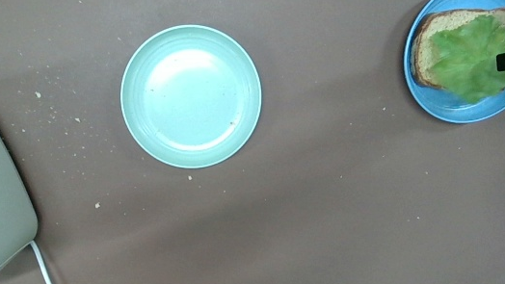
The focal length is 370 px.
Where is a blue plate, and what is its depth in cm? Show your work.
Pixel: (190, 88)
Endpoints: (141, 46), (241, 146)
Size in pixels = sqrt((241 - 141)^2 + (146 - 46)^2) = 141 px
Physical size ≈ 19.8 cm
Distance from the camera = focal length * physical size / size in pixels = 370 * 19.8 / 141 = 52.0 cm
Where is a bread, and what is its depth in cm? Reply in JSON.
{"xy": [426, 55], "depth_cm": 52.0}
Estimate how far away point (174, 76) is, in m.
0.532
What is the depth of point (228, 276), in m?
0.617
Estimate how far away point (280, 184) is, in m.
0.581
